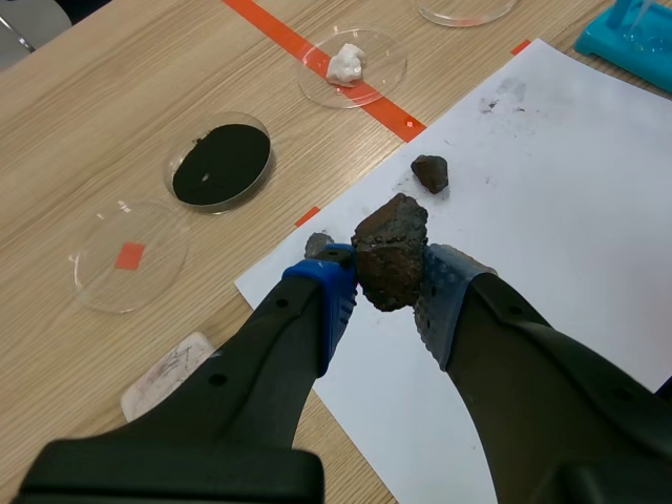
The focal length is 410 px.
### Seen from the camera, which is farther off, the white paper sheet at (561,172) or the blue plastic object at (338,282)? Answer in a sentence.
The white paper sheet is more distant.

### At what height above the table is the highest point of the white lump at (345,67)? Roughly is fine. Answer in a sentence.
It reaches 15 mm.

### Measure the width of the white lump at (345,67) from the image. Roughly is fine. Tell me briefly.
Approximately 27 mm.

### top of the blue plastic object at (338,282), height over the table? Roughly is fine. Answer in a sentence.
Its top is 136 mm up.

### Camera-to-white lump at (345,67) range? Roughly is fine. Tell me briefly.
Approximately 329 mm.

